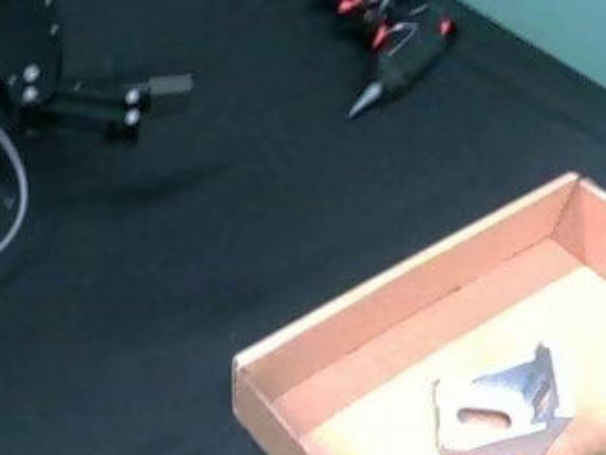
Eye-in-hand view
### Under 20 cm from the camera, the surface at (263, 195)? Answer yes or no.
No.

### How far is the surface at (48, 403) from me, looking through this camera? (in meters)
0.311 m.

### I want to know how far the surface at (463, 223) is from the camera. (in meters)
0.415 m.

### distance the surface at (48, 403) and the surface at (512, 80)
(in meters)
0.353 m.

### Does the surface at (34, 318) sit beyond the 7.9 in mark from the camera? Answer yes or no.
Yes.

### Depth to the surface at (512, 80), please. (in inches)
19.9 in.

